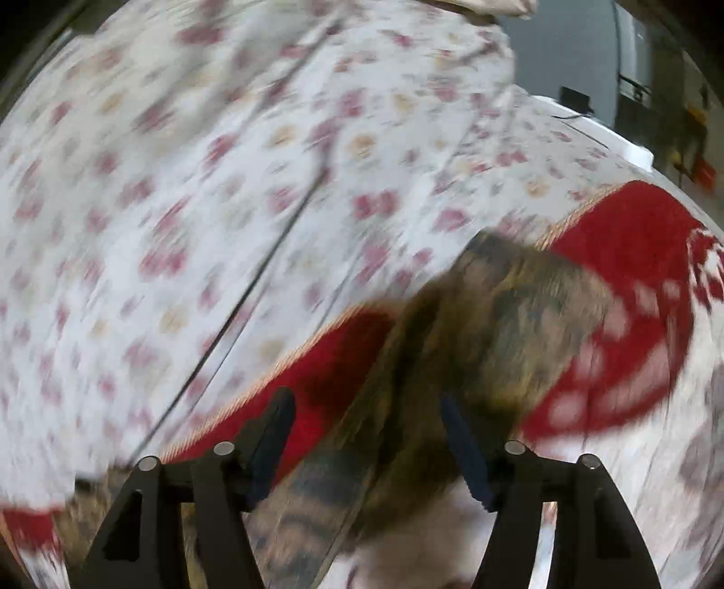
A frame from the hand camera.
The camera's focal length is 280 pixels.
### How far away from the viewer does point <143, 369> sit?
Approximately 194 millimetres

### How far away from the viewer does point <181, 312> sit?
Approximately 197 millimetres

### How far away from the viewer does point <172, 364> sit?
Approximately 201 millimetres

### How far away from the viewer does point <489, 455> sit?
Approximately 72 millimetres

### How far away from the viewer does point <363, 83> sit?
Approximately 184 millimetres

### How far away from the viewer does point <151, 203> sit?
Approximately 183 millimetres

